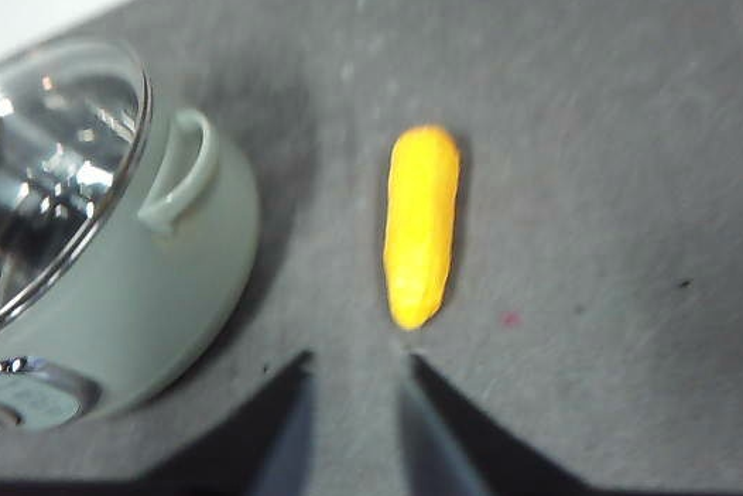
[request] Which direction, right or left, is a sideways-moving arm going if it passes over the corn before the lid?
[reply] Left.
[request] If you guide a person facing the camera toward the lid by clock directions, with 12 straight ahead, is it closer to 3 o'clock or 9 o'clock?
[reply] 3 o'clock.
